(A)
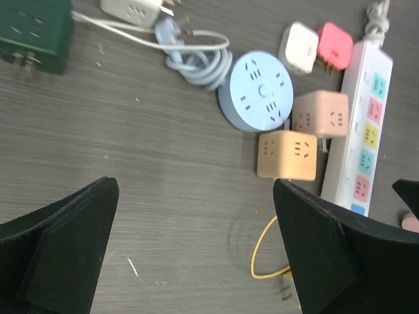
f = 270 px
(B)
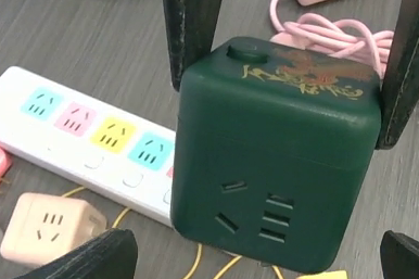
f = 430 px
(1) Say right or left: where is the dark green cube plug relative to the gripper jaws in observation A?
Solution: left
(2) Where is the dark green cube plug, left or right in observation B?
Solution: right
